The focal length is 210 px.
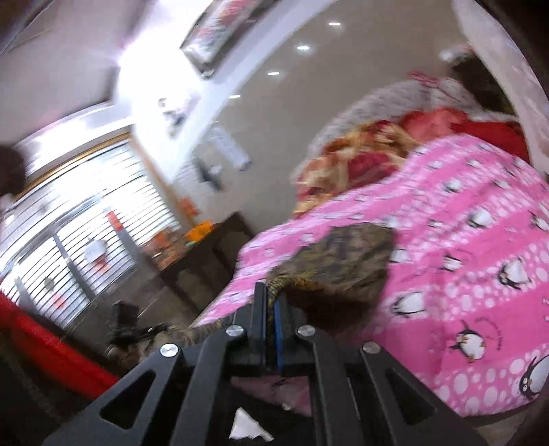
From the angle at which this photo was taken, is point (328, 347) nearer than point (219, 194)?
Yes

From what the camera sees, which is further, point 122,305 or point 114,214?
point 114,214

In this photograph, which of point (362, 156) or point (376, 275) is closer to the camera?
point (376, 275)

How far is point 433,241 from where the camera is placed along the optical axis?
0.951ft

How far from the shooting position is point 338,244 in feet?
1.616

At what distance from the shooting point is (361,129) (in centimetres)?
92.9

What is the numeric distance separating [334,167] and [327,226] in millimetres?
505

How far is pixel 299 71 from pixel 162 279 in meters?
2.442

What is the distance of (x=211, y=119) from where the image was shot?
5.799 ft

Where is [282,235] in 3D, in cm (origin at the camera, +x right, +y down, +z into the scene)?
(6.6, 0.5, 79.1)

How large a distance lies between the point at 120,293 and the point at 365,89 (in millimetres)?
2934

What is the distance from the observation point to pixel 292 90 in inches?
50.42

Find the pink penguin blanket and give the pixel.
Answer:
(463, 247)

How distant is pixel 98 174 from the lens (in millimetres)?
2090

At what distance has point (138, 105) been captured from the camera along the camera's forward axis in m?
2.129

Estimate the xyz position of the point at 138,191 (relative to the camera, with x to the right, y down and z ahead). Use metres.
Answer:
(-1.666, -0.552, 2.370)

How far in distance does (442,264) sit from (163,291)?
8.307 feet

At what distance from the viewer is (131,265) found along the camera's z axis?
81.02 inches
